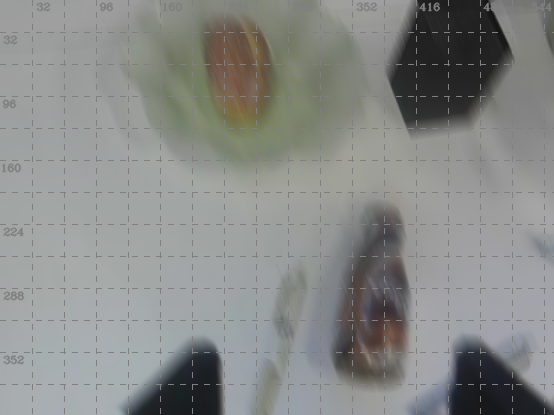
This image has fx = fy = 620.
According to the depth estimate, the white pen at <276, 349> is 20.2 inches from the camera.
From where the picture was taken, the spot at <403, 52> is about 24.2 inches away.
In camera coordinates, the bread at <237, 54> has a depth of 22.7 inches.
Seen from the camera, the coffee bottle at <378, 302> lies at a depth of 19.2 inches.
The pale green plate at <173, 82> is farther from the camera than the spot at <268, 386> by 4.8 inches.
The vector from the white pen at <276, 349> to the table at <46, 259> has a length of 8.1 inches.
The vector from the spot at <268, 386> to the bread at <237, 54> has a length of 11.6 inches.
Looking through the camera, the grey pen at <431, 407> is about 19.9 inches away.
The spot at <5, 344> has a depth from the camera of 19.9 inches.
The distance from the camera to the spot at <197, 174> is 23.2 inches.
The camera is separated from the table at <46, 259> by 21.3 inches.
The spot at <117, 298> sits 20.8 inches from the camera.
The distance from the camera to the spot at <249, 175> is 23.4 inches.
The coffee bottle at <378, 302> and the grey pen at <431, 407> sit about 4.0 inches from each other.
